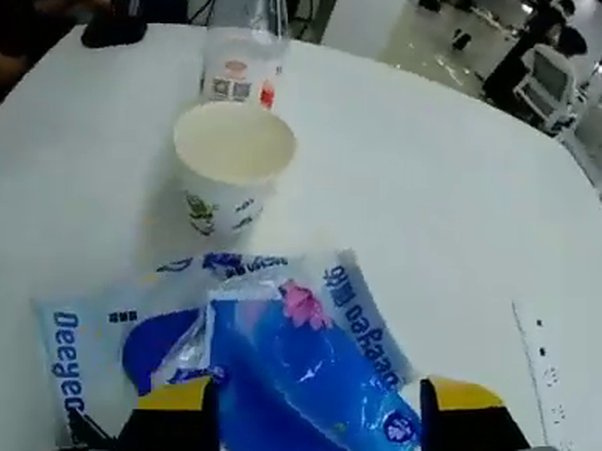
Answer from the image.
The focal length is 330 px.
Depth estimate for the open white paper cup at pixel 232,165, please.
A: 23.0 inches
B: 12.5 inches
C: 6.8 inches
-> C
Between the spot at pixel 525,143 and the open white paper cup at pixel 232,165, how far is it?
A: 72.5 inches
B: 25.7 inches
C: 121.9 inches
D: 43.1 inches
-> B
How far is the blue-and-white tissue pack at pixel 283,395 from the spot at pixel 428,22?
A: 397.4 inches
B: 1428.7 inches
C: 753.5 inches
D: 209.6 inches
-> D
